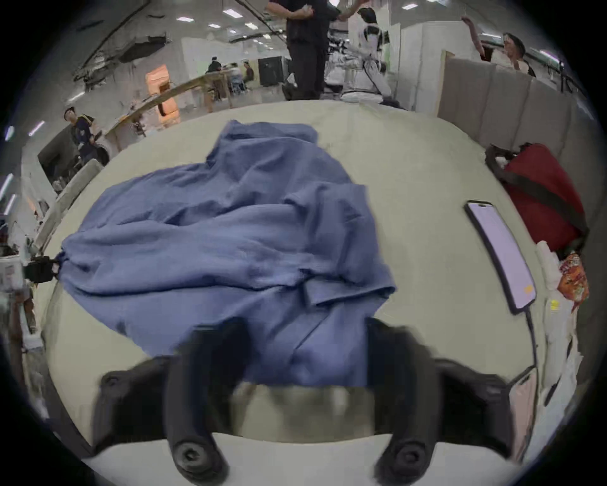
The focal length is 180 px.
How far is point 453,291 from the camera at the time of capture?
115 mm

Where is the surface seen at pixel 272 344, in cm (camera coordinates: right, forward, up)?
(-1.9, 9.5, -6.0)

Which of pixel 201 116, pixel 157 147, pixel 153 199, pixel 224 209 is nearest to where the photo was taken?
pixel 224 209

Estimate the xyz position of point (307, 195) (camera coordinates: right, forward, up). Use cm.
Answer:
(0.3, 14.4, 3.9)

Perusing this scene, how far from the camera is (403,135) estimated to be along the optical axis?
31.7 centimetres

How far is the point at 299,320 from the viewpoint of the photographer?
10.8cm

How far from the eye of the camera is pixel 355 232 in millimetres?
125

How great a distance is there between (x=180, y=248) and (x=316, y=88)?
367.7 centimetres

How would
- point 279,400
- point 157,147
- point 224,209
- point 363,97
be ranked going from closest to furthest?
point 279,400 < point 224,209 < point 157,147 < point 363,97

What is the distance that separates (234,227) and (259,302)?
6.6 cm

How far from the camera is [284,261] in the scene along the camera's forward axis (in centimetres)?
12.8

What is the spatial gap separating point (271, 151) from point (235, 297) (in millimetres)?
156

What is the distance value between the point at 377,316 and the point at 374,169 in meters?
0.19

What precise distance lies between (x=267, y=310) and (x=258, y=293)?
0.044ft

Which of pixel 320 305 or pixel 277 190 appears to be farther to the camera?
pixel 277 190

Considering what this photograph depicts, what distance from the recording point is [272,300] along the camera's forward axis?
0.362 feet

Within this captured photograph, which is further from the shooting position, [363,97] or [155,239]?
[363,97]

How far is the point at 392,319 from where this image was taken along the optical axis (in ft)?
0.36

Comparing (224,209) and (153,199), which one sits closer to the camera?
(224,209)

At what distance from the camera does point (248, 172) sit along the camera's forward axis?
0.561ft

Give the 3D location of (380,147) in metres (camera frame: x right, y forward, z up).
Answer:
(0.135, 0.268, 0.168)

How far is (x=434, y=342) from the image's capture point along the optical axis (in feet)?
0.31

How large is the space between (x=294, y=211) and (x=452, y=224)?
17.9 centimetres
